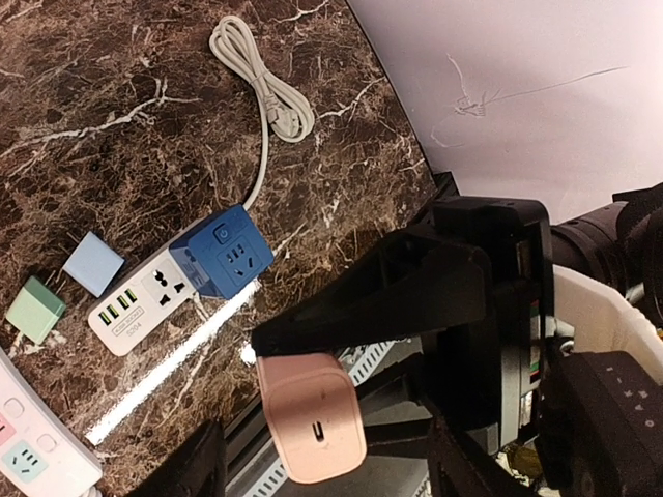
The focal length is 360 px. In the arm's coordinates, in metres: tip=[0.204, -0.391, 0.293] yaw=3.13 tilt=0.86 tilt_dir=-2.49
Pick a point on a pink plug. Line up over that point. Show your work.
Pink plug: pixel (310, 415)
Where the gripper would land: (318, 432)
Offset right in the image ≈ -0.002 m
Offset up in the image ≈ 0.006 m
Image right, in the arm's axes = (cos(yaw), sin(yaw)) = (cos(3.13), sin(3.13)) = (-1.000, 0.012)
Image up, in the arm's axes = (-sin(yaw), cos(yaw)) = (-0.012, -1.000)
Move = offset right × image right + offset up × image up = -0.002 × (-1.000, 0.012) + 0.006 × (-0.012, -1.000) = (0.002, -0.006) m
Goal = tip + move = (0.204, -0.391) + (0.002, -0.006) = (0.206, -0.397) m
Length of the move = √(0.002² + (-0.006)²) = 0.006 m
Lined up to begin with (within 0.02 m)? 0.006 < 0.02, so yes
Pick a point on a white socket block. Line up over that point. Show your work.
White socket block: pixel (141, 305)
Where the gripper would land: (318, 432)
Offset right in the image ≈ 0.006 m (as if seen from straight overhead; perspective puts the point's pixel left of the landing spot)
Offset up in the image ≈ 0.022 m
Image right, in the arm's axes = (cos(yaw), sin(yaw)) = (cos(3.13), sin(3.13)) = (-1.000, 0.012)
Image up, in the arm's axes = (-sin(yaw), cos(yaw)) = (-0.012, -1.000)
Move = offset right × image right + offset up × image up = 0.006 × (-1.000, 0.012) + 0.022 × (-0.012, -1.000) = (-0.006, -0.022) m
Goal = tip + move = (0.204, -0.391) + (-0.006, -0.022) = (0.198, -0.413) m
Length of the move = √((-0.006)² + (-0.022)²) = 0.023 m
Lined up to begin with (within 0.02 m)? 0.023 ≥ 0.02, so no
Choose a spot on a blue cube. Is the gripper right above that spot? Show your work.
Blue cube: pixel (229, 249)
Where the gripper would land: (318, 432)
Offset right in the image ≈ 0.064 m (as if seen from straight overhead; perspective puts the point's pixel left of the landing spot)
Offset up in the image ≈ 0.070 m
Image right, in the arm's axes = (cos(yaw), sin(yaw)) = (cos(3.13), sin(3.13)) = (-1.000, 0.012)
Image up, in the arm's axes = (-sin(yaw), cos(yaw)) = (-0.012, -1.000)
Move = offset right × image right + offset up × image up = 0.064 × (-1.000, 0.012) + 0.070 × (-0.012, -1.000) = (-0.065, -0.069) m
Goal = tip + move = (0.204, -0.391) + (-0.065, -0.069) = (0.139, -0.460) m
Length of the move = √((-0.065)² + (-0.069)²) = 0.095 m
Lined up (within 0.02 m)? 0.095 ≥ 0.02, so no
